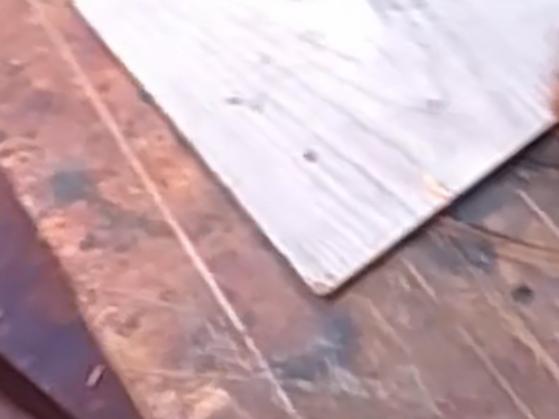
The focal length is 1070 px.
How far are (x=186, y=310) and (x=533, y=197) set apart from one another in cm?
14.6

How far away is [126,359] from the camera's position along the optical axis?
17.27 inches

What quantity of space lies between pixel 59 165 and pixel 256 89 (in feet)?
0.296

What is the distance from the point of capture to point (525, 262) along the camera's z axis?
0.418 m

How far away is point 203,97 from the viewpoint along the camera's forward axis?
0.478m

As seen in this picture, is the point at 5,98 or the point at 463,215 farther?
the point at 5,98

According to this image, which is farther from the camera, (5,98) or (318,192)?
(5,98)

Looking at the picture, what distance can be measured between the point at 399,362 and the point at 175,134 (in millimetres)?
144

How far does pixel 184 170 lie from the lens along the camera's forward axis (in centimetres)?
47.1

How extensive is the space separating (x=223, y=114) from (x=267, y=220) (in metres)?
0.057

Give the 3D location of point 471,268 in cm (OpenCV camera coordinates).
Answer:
(7.6, 2.4, 42.2)

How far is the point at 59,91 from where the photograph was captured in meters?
0.510

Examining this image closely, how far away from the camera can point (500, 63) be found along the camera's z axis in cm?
44.8

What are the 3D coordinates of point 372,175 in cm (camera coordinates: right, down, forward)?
(3.8, -1.4, 44.2)

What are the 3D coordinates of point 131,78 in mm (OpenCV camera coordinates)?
(-65, -59, 499)

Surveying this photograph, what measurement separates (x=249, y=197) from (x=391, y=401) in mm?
105

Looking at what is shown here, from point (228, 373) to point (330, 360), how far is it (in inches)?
1.57

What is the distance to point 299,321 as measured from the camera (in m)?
0.428

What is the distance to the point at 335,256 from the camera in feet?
1.396

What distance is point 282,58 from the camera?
0.480 meters
